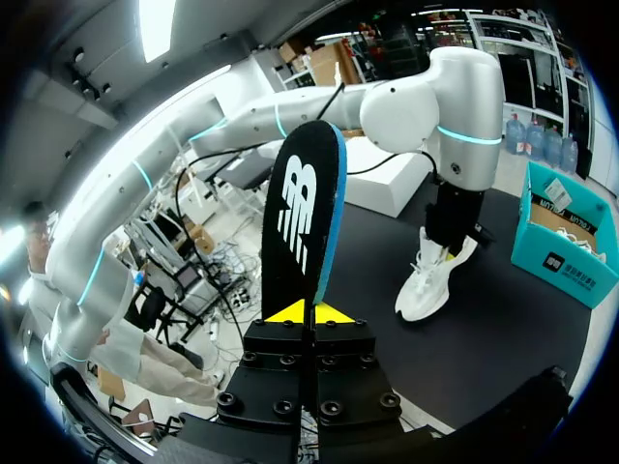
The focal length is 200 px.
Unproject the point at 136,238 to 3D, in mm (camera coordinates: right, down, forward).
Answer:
(-1656, 97, 1422)

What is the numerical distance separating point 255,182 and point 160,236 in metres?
1.12

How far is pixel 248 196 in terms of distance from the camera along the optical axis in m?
2.98

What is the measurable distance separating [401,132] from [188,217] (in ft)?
14.06

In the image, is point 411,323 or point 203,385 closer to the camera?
point 411,323

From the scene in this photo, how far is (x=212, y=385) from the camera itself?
1.05 m

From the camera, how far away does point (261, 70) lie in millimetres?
3896

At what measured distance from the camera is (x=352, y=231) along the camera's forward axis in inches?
27.07

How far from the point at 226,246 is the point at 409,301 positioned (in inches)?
92.60

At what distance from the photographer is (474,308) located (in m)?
0.33

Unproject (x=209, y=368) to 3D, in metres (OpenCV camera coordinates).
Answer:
(-0.883, 1.220, 1.302)

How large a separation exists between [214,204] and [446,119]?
13.280ft

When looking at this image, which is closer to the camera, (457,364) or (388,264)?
(457,364)

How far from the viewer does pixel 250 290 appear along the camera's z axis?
1.79m

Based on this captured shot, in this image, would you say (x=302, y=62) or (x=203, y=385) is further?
(x=302, y=62)

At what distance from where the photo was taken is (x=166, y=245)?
167.6 centimetres

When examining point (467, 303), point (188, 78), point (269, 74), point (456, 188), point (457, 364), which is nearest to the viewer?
point (456, 188)

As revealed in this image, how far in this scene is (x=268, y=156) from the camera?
5.798 ft

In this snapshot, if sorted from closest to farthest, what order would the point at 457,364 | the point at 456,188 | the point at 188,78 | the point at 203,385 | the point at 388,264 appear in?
1. the point at 456,188
2. the point at 457,364
3. the point at 388,264
4. the point at 203,385
5. the point at 188,78

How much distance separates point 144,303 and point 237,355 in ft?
4.56

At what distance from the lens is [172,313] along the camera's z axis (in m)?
1.84

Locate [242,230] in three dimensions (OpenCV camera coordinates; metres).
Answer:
(-0.944, 0.033, 2.698)

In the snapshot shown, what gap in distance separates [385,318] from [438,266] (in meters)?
0.18
